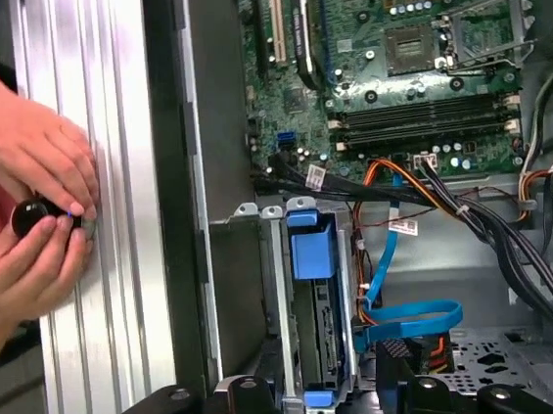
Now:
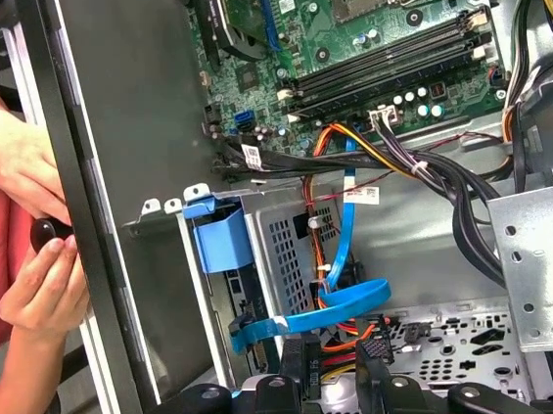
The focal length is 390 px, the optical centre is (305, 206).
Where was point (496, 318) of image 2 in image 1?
[490, 345]
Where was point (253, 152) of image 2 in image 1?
[318, 173]
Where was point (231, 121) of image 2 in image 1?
[270, 138]
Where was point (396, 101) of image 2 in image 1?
[435, 150]
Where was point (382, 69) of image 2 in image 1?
[423, 120]
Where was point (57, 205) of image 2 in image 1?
[55, 186]
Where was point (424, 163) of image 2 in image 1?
[466, 207]
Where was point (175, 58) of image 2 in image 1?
[232, 69]
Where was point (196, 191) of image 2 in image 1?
[300, 202]
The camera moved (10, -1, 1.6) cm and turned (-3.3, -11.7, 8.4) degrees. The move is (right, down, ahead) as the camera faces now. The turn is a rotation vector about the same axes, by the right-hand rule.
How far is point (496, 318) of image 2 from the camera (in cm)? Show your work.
Match in image 1: (490, 345)
Lens distortion: small
Without the rotation = (490, 345) rotated by (3.3, 11.7, -8.4) degrees = (615, 299)
Shift in x = 615 − 496 = 119 px
Pixels from centre = 615 − 305 = 310 px
Depth = (focal length × move right − pixels from centre × move ahead) / shift = (390 × 10 − 310 × 1.6) / 119 = (3900 − 496) / 119 = 3404 / 119 = 28.6 cm
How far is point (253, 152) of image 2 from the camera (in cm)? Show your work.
Match in image 1: (318, 173)
Lens distortion: small
Without the rotation = (318, 173) rotated by (3.3, 11.7, -8.4) degrees = (393, 141)
Shift in x = 393 − 253 = 140 px
Pixels from centre = 393 − 305 = 88 px
Depth = (focal length × move right − pixels from centre × move ahead) / shift = (390 × 10 − 88 × 1.6) / 140 = (3900 − 140.8) / 140 = 3759.2 / 140 = 26.9 cm
